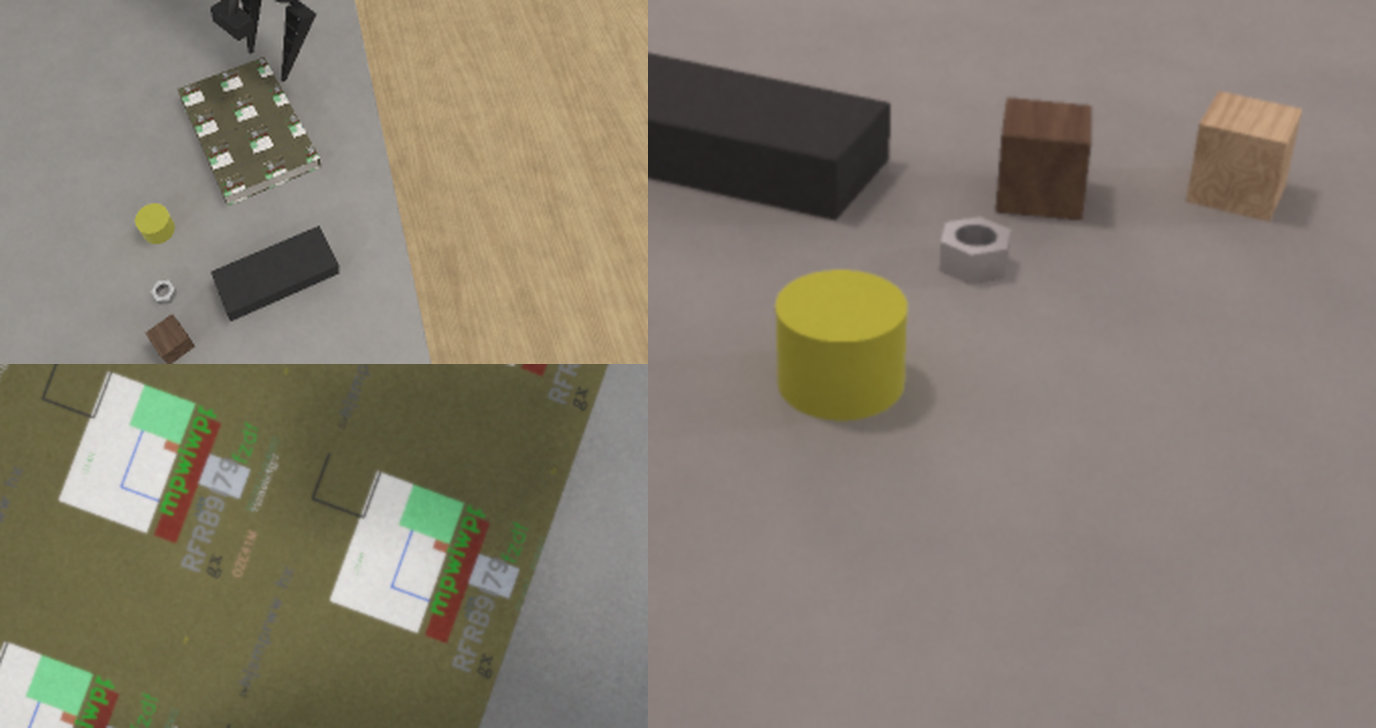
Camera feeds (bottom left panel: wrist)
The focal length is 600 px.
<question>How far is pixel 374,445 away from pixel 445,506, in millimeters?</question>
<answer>20 millimeters</answer>
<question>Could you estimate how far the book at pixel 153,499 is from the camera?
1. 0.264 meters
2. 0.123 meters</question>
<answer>2. 0.123 meters</answer>
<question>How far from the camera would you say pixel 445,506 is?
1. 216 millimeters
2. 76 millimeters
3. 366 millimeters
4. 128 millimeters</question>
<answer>4. 128 millimeters</answer>
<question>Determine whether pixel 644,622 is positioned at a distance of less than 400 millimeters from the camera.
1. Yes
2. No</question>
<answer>1. Yes</answer>
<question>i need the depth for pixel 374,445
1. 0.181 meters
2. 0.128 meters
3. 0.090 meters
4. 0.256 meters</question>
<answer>2. 0.128 meters</answer>
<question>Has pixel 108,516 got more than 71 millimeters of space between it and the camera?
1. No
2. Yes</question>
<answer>2. Yes</answer>
